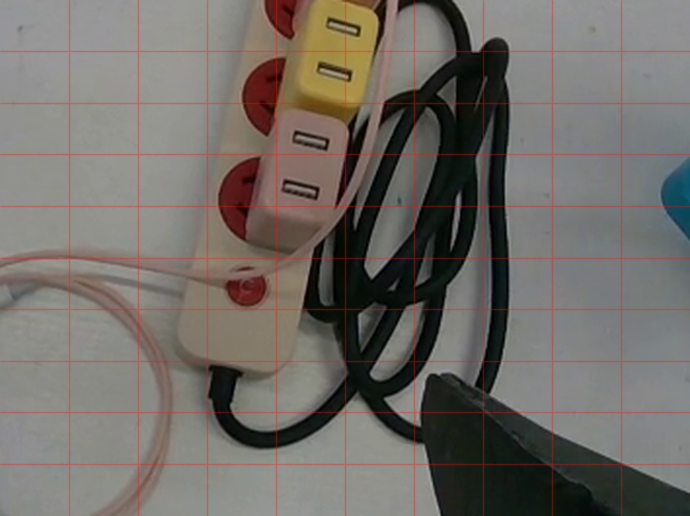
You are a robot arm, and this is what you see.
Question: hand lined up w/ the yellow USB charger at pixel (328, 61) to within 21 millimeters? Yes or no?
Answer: no

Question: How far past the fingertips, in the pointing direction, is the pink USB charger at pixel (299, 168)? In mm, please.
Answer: 111

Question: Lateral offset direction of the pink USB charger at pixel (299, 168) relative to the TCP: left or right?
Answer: right

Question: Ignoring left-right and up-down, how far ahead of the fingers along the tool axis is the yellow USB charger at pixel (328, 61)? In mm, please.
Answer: 146

